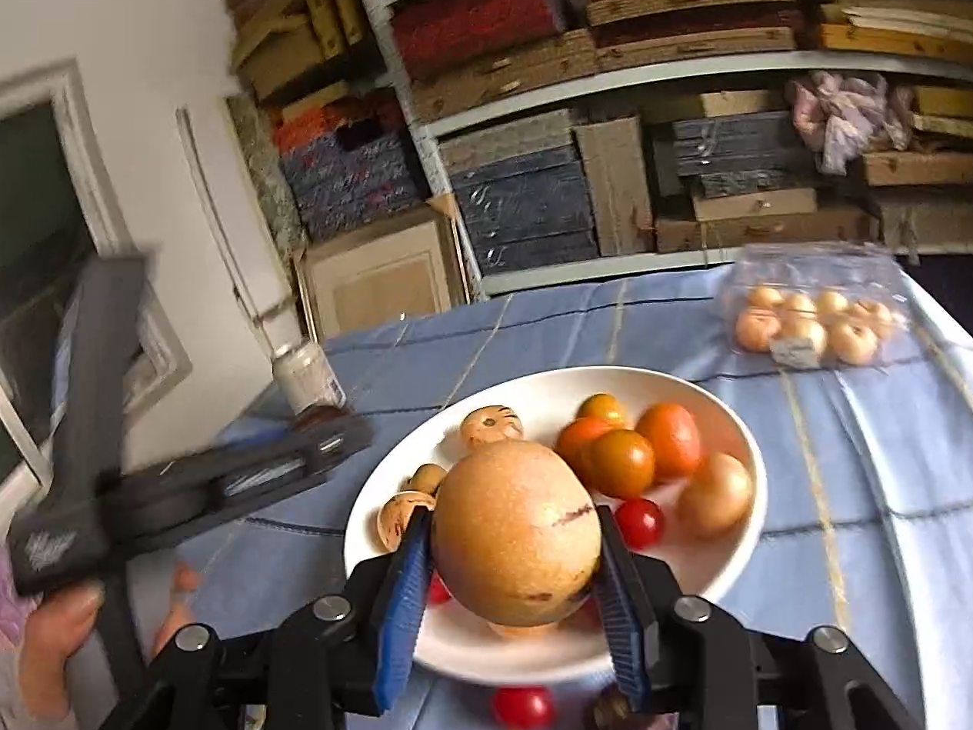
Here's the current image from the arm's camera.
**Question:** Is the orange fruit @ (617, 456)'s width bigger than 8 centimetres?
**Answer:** no

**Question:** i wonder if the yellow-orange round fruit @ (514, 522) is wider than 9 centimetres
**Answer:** no

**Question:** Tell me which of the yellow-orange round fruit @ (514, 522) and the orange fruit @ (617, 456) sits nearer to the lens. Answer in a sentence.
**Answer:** The yellow-orange round fruit is closer to the camera.

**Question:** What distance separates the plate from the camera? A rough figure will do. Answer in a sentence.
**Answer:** I'd estimate 22 centimetres.

